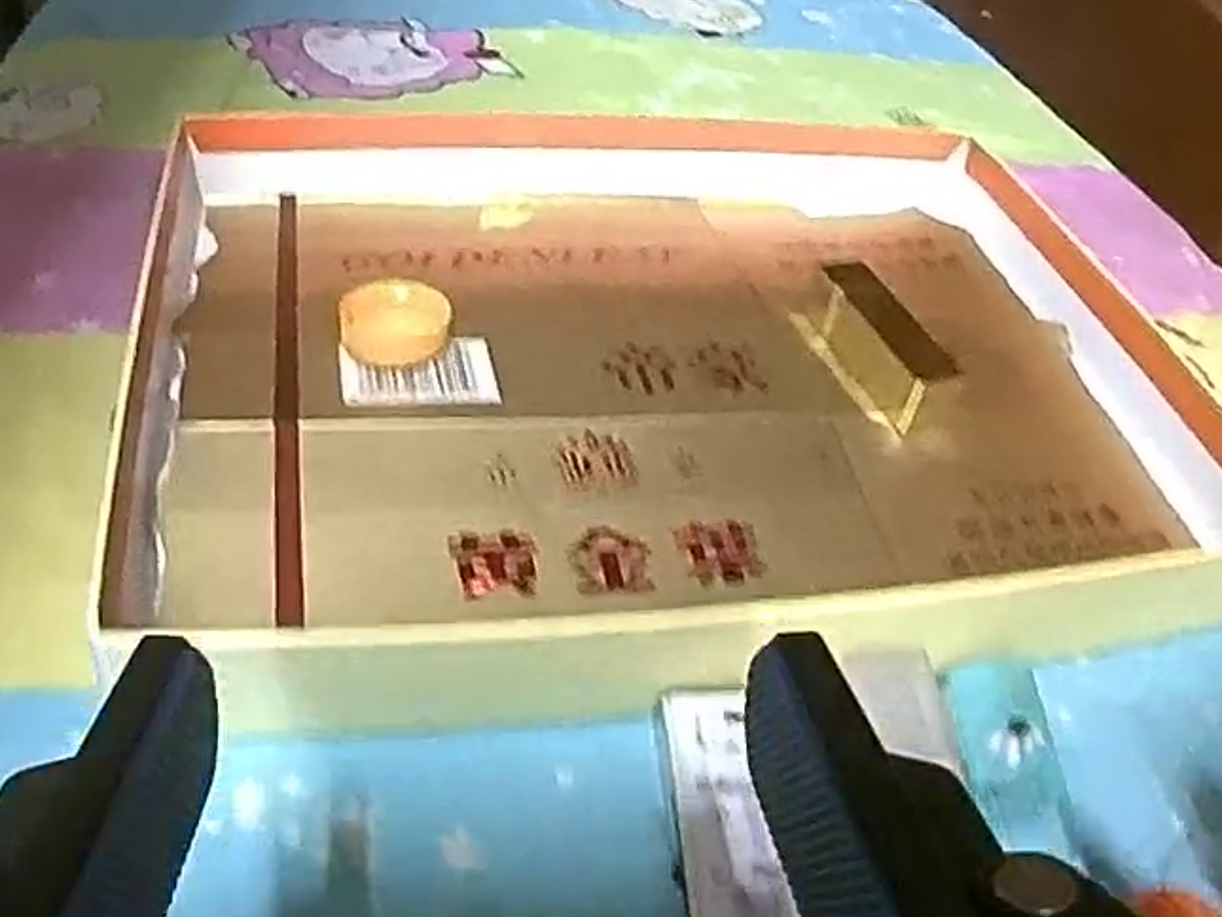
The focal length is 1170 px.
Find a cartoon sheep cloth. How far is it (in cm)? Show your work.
Location: (317, 61)
Opposite edges: (252, 59), (504, 59)
Size in the image = 504 - 252 = 252 px
Real size ≈ 11.7 cm
Depth = focal length × real size / size in the image = 1170 × 11.7 / 252 = 54.3 cm
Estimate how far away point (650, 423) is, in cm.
30.7
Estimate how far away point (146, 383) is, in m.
0.287
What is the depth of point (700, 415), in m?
0.311
